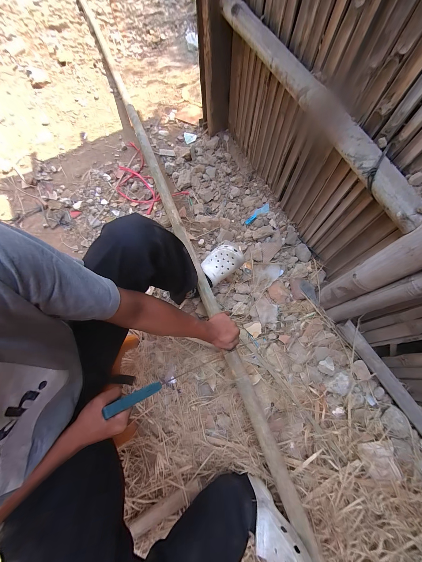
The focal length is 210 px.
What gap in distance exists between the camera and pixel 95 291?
30.4 cm

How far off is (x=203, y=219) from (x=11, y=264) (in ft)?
2.44

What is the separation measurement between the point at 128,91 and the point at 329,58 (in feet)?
3.54

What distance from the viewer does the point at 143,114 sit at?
106.1 cm

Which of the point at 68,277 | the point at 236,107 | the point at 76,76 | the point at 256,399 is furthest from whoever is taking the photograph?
the point at 76,76

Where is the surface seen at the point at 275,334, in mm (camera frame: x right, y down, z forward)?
(232, 190, 737)

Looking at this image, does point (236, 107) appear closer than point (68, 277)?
No

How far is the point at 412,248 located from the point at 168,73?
1468 millimetres

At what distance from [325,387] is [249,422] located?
0.869ft

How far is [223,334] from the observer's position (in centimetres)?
56.7

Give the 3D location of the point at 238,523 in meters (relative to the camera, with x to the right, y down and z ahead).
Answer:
(0.059, 0.526, 0.446)

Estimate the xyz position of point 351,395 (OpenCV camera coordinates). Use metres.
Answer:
(0.441, 0.361, 0.646)

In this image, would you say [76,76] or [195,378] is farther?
[76,76]

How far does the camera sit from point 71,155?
3.266ft

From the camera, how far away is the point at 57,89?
1.07 meters

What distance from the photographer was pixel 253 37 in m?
0.58

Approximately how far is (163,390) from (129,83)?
4.926ft

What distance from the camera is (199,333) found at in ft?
1.75

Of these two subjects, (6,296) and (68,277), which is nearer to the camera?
(6,296)

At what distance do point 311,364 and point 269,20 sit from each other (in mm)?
1018

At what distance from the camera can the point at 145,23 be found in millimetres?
1182

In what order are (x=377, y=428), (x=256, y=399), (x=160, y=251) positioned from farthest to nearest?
(x=377, y=428), (x=256, y=399), (x=160, y=251)

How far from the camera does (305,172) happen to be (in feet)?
2.27
